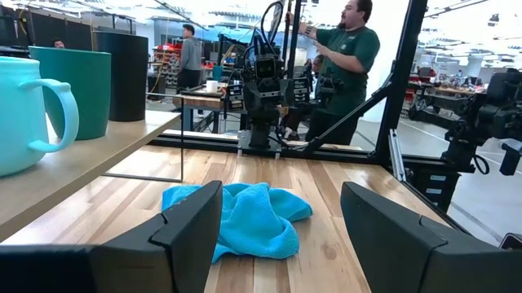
1. Should you shift left or right to be lined up with the handle located at <60, 88>?
[1] left
[2] right
[1] left
2. Tell me the horizontal and vertical moves to align the end effector with the dark green cup located at <78, 67>.
[1] 21cm to the right / 4cm up
[2] 21cm to the right / 4cm down
[3] 21cm to the left / 4cm up
[4] 21cm to the left / 4cm down
[3] 21cm to the left / 4cm up
3. Would the teal cloth located at <262, 207> remain out ahead of the end effector after it moves 30cm forward?
[1] No
[2] Yes
[1] No
4. Is the handle located at <60, 88> beyond where the jaws end up after a 21cm advance along their pointing direction?
[1] Yes
[2] No
[2] No
5. The light turquoise mug located at <24, 135> closer than 30cm to the fingertips?
[1] Yes
[2] No
[1] Yes
